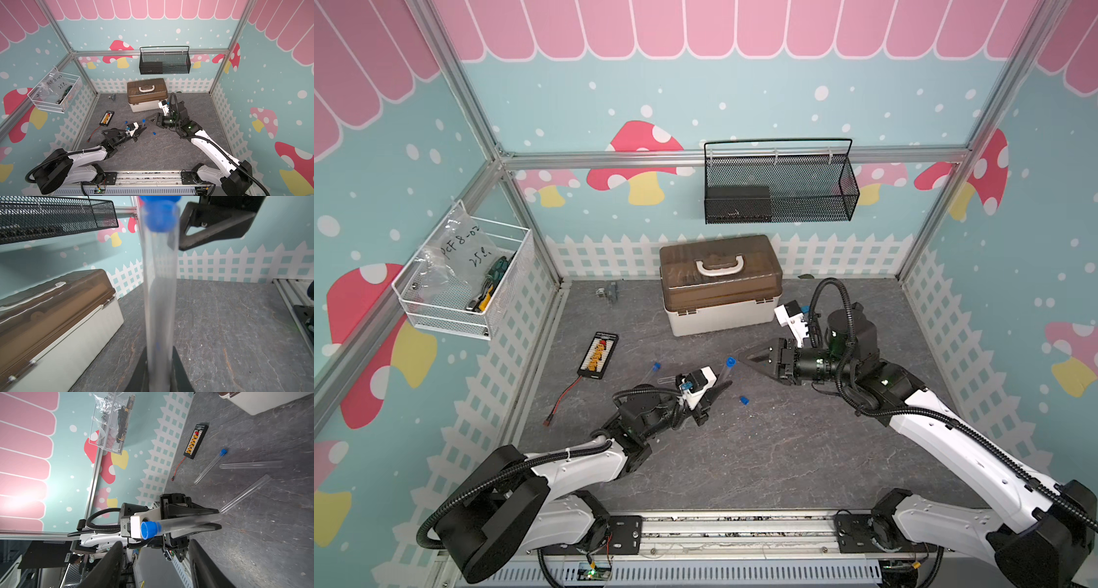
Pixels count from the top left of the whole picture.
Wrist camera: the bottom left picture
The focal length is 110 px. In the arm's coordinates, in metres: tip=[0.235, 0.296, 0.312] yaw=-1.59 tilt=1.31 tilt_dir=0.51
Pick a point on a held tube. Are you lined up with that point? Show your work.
Held tube: pixel (186, 523)
Where the gripper would land if lowered vertically: (293, 554)
Error right in the picture ≈ -0.023 m
Error up in the picture ≈ 0.032 m
Picture right, in the arm's axes = (cos(yaw), sin(yaw)) = (cos(-1.59), sin(-1.59)) = (-0.019, -1.000)
Picture up, in the arm's axes = (-sin(yaw), cos(yaw)) = (1.000, -0.019)
Move = error right × picture right + error up × picture up = -0.023 × (-0.019, -1.000) + 0.032 × (1.000, -0.019) = (0.032, 0.022) m
Goal = tip + move = (0.235, 0.296) + (0.032, 0.022) = (0.267, 0.318) m
Distance to move = √(0.032² + 0.022²) = 0.039 m
Lined up (within 0.02 m)? 0.039 ≥ 0.02, so no
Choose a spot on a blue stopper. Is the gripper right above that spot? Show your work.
Blue stopper: pixel (148, 529)
Where the gripper would land if lowered vertically: (293, 554)
Error right in the picture ≈ -0.015 m
Error up in the picture ≈ 0.017 m
Picture right, in the arm's axes = (cos(yaw), sin(yaw)) = (cos(-1.59), sin(-1.59)) = (-0.019, -1.000)
Picture up, in the arm's axes = (-sin(yaw), cos(yaw)) = (1.000, -0.019)
Move = error right × picture right + error up × picture up = -0.015 × (-0.019, -1.000) + 0.017 × (1.000, -0.019) = (0.017, 0.015) m
Goal = tip + move = (0.235, 0.296) + (0.017, 0.015) = (0.252, 0.311) m
Distance to move = √(0.017² + 0.015²) = 0.023 m
Lined up (within 0.02 m)? 0.023 ≥ 0.02, so no
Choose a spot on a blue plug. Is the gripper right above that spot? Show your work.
Blue plug: pixel (223, 452)
Where the gripper would land if lowered vertically: (293, 554)
Error right in the picture ≈ -0.038 m
Error up in the picture ≈ 0.284 m
Picture right, in the arm's axes = (cos(yaw), sin(yaw)) = (cos(-1.59), sin(-1.59)) = (-0.019, -1.000)
Picture up, in the arm's axes = (-sin(yaw), cos(yaw)) = (1.000, -0.019)
Move = error right × picture right + error up × picture up = -0.038 × (-0.019, -1.000) + 0.284 × (1.000, -0.019) = (0.285, 0.033) m
Goal = tip + move = (0.235, 0.296) + (0.285, 0.033) = (0.520, 0.329) m
Distance to move = √(0.285² + 0.033²) = 0.287 m
Lined up (within 0.02 m)? 0.287 ≥ 0.02, so no
